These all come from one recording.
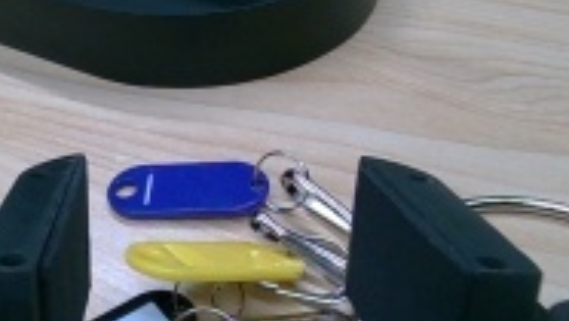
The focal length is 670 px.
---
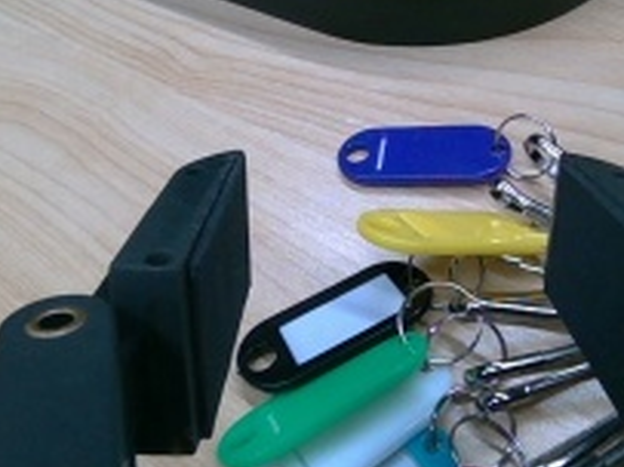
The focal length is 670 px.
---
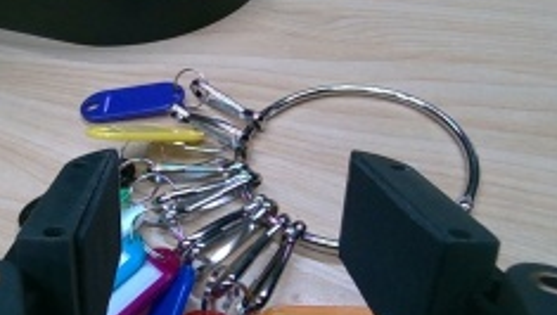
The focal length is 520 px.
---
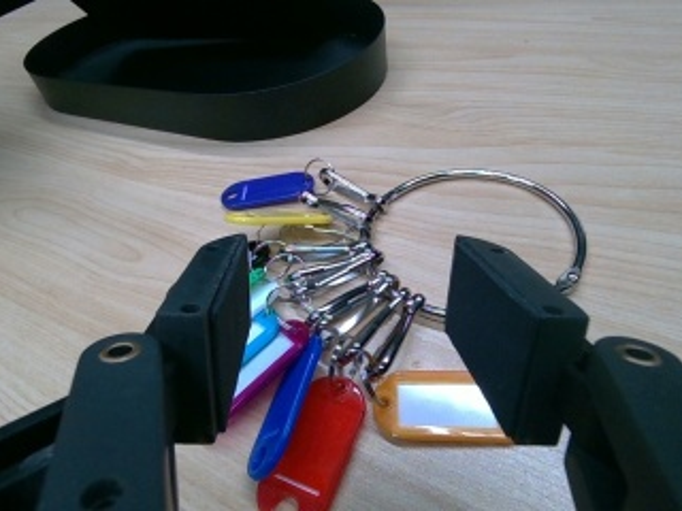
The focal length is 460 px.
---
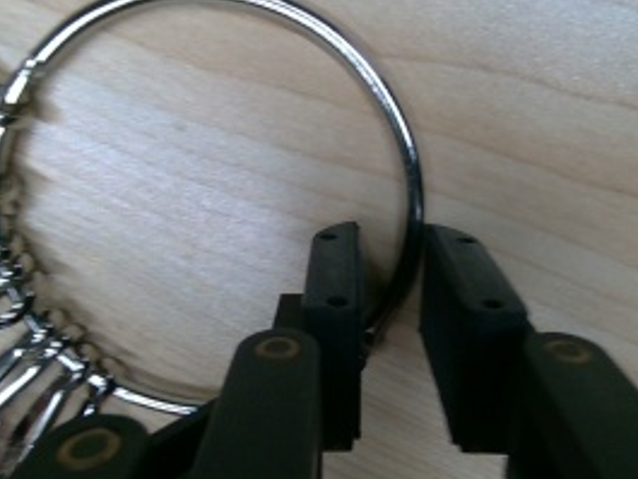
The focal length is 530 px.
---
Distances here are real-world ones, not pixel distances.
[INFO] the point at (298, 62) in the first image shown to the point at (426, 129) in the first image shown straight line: 5.1 centimetres.
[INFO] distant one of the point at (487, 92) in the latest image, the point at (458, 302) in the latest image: The point at (487, 92) in the latest image.
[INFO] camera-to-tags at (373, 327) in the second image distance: 14.9 centimetres.
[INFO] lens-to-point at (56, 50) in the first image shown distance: 23.7 centimetres.
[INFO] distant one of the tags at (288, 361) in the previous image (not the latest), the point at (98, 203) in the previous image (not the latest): The point at (98, 203) in the previous image (not the latest).
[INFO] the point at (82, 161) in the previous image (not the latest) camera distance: 27.8 centimetres.
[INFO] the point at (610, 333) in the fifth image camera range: 10.7 centimetres.
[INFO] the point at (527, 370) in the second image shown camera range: 13.5 centimetres.
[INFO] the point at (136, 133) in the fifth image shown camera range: 10.5 centimetres.
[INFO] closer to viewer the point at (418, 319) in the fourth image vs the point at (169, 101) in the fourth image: The point at (418, 319) in the fourth image.
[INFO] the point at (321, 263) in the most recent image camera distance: 8.1 centimetres.
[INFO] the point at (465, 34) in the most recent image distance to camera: 9.4 centimetres.
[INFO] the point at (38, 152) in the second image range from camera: 21.6 centimetres.
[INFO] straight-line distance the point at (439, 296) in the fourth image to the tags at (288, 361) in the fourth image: 6.2 centimetres.
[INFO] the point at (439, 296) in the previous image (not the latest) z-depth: 17.4 centimetres.
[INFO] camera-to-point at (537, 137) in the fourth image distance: 23.6 centimetres.
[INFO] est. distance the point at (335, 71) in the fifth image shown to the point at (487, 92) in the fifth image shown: 2.9 centimetres.
